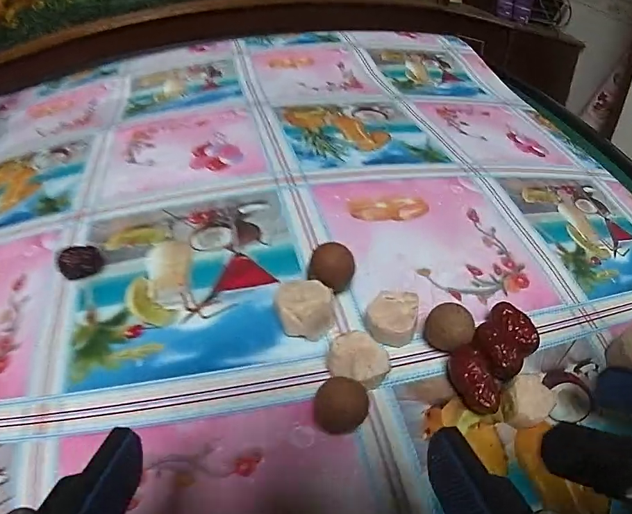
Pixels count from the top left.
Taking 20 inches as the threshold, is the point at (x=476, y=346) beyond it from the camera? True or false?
false
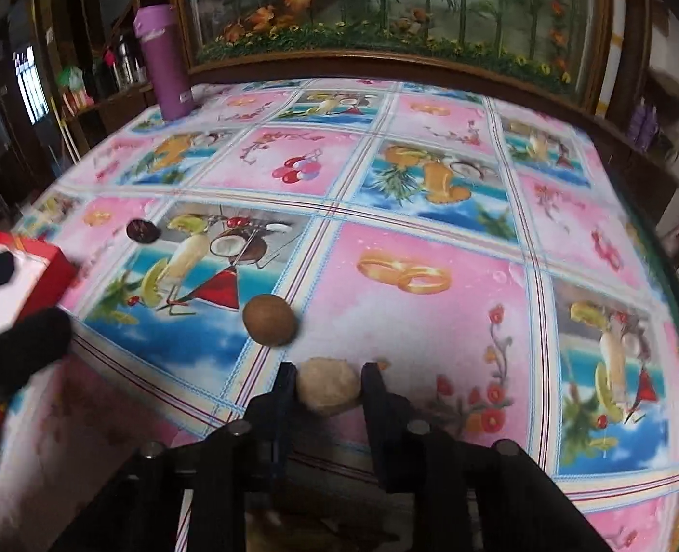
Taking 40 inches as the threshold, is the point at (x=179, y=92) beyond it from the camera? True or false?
false
